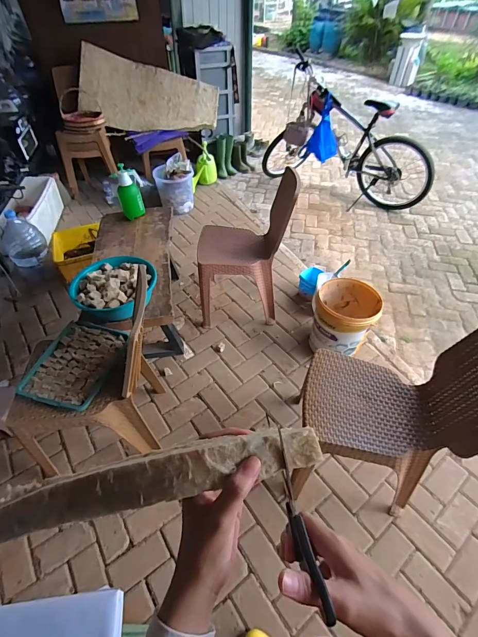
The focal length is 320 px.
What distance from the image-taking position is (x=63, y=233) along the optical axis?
234.1 centimetres

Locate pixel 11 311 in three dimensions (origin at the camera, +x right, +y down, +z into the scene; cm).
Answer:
(-146.2, -4.8, 206.9)

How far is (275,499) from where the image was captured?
128.7 cm

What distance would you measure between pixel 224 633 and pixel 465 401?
1039 millimetres

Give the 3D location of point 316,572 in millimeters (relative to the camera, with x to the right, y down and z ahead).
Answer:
(63, 206, 262)

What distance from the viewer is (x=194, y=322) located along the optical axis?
6.530 feet

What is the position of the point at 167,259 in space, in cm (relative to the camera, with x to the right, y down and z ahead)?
(-37.0, -30.6, 167.2)

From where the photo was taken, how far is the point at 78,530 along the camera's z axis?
122.4 cm

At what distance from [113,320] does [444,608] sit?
1556mm

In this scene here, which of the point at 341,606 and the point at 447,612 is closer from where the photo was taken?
the point at 341,606

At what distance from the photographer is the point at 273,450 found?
28.7 cm

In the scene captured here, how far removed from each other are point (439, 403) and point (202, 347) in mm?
1168

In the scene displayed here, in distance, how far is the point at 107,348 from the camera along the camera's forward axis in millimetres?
1270

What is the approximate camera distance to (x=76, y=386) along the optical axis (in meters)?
1.15

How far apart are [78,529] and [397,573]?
116.7 cm

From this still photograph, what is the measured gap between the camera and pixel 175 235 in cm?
261.7

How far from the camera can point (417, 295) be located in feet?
7.03

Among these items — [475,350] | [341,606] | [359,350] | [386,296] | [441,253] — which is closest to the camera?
[341,606]

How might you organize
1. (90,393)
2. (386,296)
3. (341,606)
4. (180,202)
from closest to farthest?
(341,606) → (90,393) → (386,296) → (180,202)

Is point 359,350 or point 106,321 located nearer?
point 106,321

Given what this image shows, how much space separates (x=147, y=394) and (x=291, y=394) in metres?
0.72

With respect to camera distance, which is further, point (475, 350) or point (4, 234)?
point (4, 234)

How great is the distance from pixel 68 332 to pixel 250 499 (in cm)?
99.8
